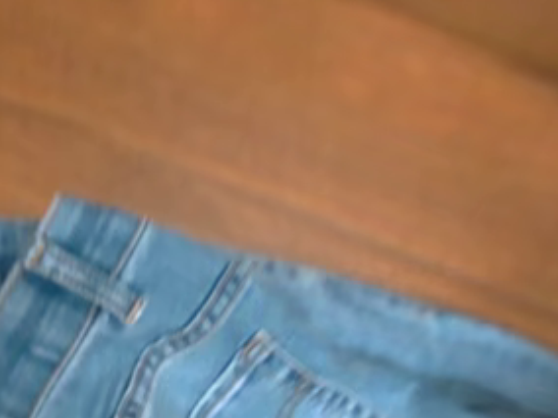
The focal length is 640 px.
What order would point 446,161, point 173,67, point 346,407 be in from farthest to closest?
point 446,161 → point 173,67 → point 346,407

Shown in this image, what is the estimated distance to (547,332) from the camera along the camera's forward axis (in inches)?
15.78

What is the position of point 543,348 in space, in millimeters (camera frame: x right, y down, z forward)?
(156, 83, 396)

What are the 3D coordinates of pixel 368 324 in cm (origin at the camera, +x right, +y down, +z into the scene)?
(4.8, 6.4, 35.8)

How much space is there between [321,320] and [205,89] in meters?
0.15

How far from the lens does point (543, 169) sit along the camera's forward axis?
0.44 m

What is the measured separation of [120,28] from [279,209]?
0.14 meters

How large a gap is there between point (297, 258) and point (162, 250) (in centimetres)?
8.9

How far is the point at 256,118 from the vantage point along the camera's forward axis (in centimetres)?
38.1

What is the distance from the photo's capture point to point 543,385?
15.20 inches

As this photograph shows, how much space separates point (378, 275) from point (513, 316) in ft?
0.29

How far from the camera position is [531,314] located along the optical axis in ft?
1.32

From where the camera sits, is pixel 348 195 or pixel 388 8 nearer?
pixel 348 195

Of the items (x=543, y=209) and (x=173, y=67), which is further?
(x=543, y=209)

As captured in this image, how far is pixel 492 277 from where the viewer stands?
0.40 m

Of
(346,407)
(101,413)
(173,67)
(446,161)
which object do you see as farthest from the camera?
(446,161)

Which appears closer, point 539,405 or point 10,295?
point 10,295

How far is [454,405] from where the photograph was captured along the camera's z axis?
1.181ft

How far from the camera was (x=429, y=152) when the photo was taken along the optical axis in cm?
41.6

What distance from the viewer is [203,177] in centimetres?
35.7

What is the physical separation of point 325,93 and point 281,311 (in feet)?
0.48

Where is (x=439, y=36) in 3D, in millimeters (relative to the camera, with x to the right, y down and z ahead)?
(106, -116, 450)

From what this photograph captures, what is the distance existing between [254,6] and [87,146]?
14.5 cm
